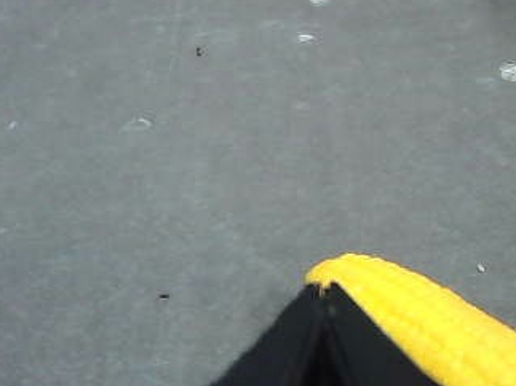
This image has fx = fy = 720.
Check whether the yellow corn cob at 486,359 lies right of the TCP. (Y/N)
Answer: Y.
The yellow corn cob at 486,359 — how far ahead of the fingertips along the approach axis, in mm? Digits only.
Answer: 74
